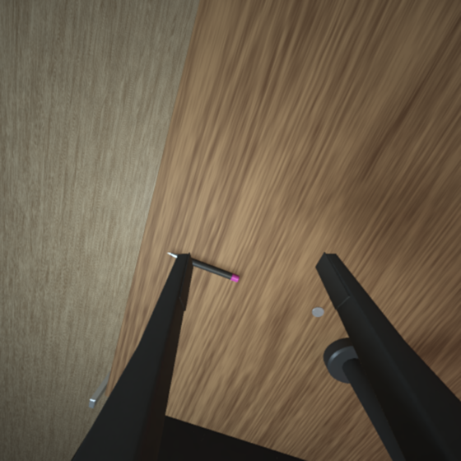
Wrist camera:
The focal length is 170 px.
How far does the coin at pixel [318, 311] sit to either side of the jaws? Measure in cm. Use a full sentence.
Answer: Seen from the wrist camera, the coin at pixel [318, 311] is offset from the fingertips by 14.3 cm right.
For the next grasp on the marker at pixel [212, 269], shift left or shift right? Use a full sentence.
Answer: The lateral correction needed for the marker at pixel [212, 269] is to the left.
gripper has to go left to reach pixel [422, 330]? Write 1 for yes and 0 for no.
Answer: 0
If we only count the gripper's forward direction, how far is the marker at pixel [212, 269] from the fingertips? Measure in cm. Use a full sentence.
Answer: The approach-axis offset between the TCP and the marker at pixel [212, 269] is 10.1 cm.
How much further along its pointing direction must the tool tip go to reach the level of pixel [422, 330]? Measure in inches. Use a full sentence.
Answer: Projected onto the approach axis, the distance from the fingertips to pixel [422, 330] comes to 1.4 in.
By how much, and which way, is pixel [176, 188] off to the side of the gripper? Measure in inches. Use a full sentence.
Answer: Lining my fingers up with pixel [176, 188] takes a sideways move of 3.8 in left.
